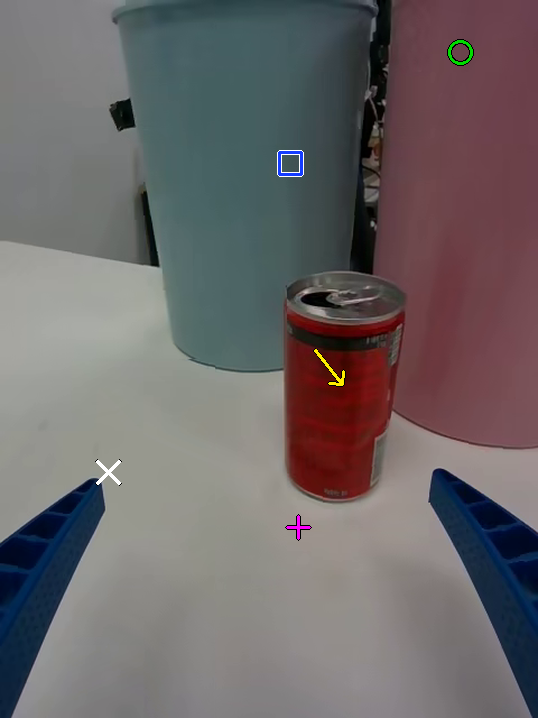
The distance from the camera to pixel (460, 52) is 0.175 m.
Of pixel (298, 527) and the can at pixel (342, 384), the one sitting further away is pixel (298, 527).
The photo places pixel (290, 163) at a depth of 0.253 m.
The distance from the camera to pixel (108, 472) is 0.244 m.
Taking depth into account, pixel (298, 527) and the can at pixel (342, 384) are 0.077 m apart.
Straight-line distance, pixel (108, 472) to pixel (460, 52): 0.258 m.
